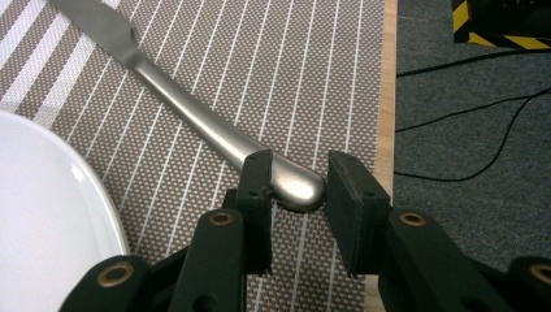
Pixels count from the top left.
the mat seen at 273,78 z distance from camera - 14.0 centimeters
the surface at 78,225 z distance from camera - 10.5 centimeters
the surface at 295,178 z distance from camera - 9.5 centimeters
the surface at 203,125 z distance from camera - 12.0 centimeters
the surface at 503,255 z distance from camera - 64.5 centimeters
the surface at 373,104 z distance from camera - 13.2 centimeters
